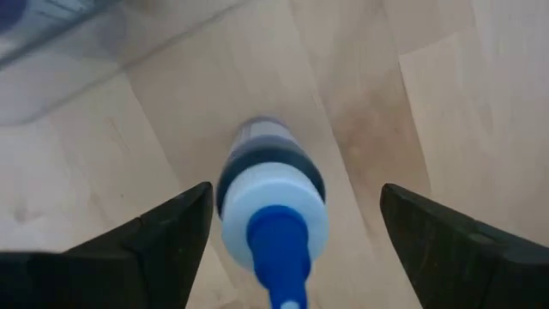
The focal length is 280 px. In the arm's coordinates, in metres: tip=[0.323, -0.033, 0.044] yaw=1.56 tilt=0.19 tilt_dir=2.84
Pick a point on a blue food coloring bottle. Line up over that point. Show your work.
Blue food coloring bottle: at (274, 214)
Spot straight below the gripper: (301, 202)
Error right in the image ≈ -0.013 m
Error up in the image ≈ 0.010 m (measured parallel to the ground, though from here the point appears below the landing spot)
Image right, in the arm's axes = (cos(yaw), sin(yaw)) = (cos(1.56), sin(1.56)) = (0.011, 1.000)
Image up, in the arm's axes = (-sin(yaw), cos(yaw)) = (-1.000, 0.011)
Move = error right × image right + error up × image up = -0.013 × (0.011, 1.000) + 0.010 × (-1.000, 0.011) = (-0.010, -0.013) m
Goal = tip + move = (0.323, -0.033) + (-0.010, -0.013) = (0.313, -0.046) m
Distance to move = √((-0.010)² + (-0.013)²) = 0.016 m
Lined up to begin with (within 0.02 m)? 0.016 < 0.02, so yes
